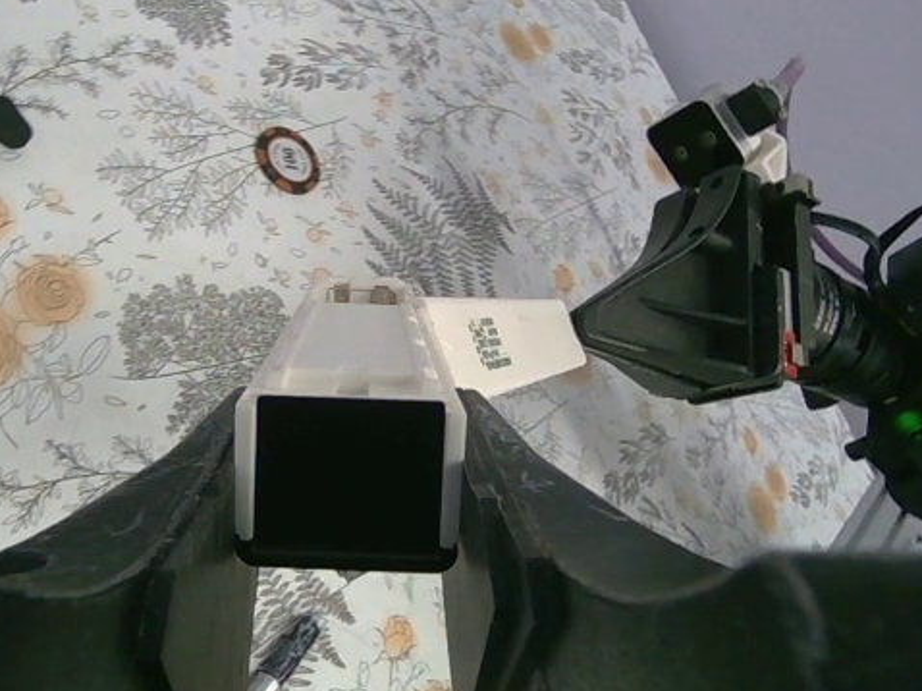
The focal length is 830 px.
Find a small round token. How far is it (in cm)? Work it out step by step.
Location: (288, 159)
Edge pixels: (260, 134), (314, 187)
Span in the image = √((314 - 260)² + (187 - 134)²) = 76 px
Real span ≈ 3.9 cm
Depth = focal length × real span / span in the image = 830 × 3.9 / 76 = 42.6 cm
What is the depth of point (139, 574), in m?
0.066
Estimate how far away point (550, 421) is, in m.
0.501
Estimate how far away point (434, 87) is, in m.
0.562
